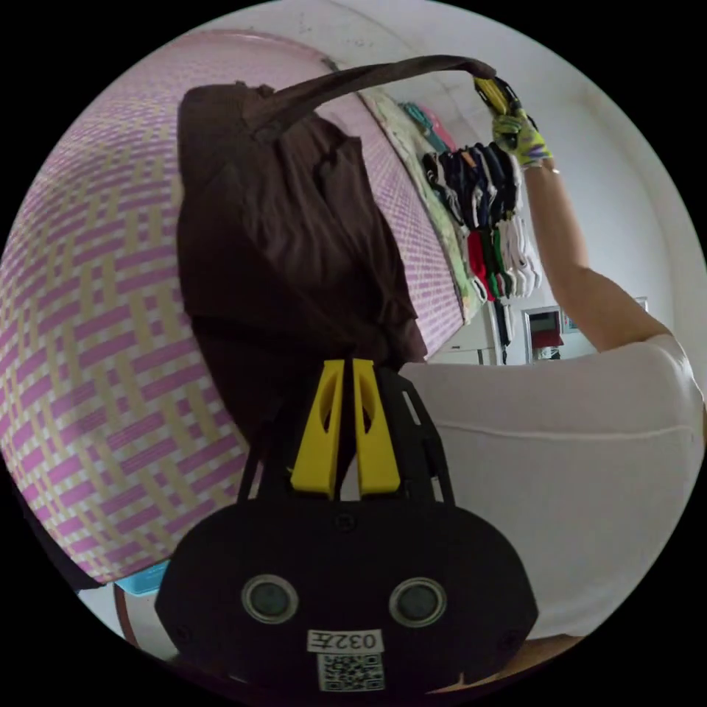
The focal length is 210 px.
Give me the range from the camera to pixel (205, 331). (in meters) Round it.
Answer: 0.19 meters
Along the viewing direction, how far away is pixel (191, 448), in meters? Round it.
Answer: 0.17 meters
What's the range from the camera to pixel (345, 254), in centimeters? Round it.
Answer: 33 centimeters
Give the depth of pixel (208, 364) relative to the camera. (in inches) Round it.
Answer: 8 inches
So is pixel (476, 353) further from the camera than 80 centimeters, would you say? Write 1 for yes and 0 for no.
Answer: 1
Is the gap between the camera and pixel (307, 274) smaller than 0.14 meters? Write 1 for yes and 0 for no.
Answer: 0
